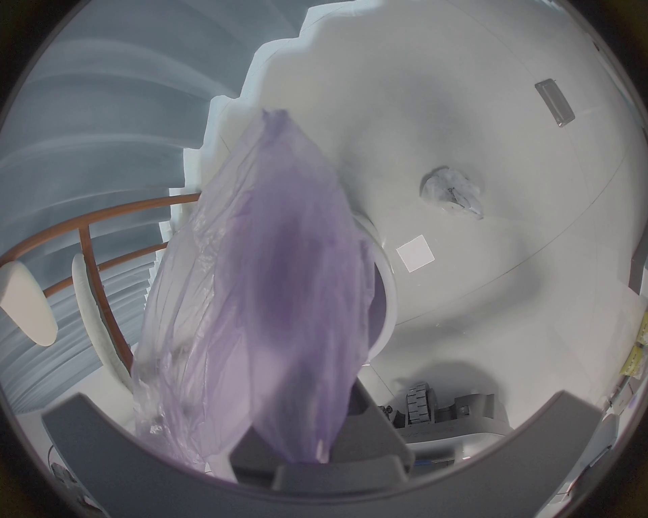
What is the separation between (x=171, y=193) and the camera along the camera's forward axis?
56.3cm

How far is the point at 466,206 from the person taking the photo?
0.22 meters

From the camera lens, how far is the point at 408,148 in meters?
0.29

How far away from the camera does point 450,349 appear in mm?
377

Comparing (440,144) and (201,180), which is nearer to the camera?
(440,144)

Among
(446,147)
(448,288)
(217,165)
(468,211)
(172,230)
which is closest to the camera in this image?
(468,211)

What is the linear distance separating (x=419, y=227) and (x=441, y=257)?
8.2 centimetres

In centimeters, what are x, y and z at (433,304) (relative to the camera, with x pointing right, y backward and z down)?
(26.0, -36.2, 10.5)

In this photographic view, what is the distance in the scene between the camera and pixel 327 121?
0.32 meters

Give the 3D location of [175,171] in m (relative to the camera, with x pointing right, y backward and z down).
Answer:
(-0.506, -0.441, -0.300)

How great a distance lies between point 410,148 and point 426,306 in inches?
13.67

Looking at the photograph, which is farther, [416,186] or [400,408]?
[400,408]

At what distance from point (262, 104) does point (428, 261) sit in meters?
0.57

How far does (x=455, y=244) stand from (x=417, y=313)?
7.19 inches

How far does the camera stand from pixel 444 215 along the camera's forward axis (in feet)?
0.99

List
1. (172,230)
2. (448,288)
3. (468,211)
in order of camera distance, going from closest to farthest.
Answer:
1. (468,211)
2. (448,288)
3. (172,230)

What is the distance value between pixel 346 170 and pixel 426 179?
165mm

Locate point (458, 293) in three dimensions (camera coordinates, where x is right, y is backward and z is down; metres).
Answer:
(0.310, -0.333, 0.078)

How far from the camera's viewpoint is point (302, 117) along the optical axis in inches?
13.20

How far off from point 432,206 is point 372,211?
4.90 inches

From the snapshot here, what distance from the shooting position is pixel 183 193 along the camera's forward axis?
54.4 centimetres

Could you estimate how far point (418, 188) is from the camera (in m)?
0.30

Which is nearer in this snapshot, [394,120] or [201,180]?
[394,120]
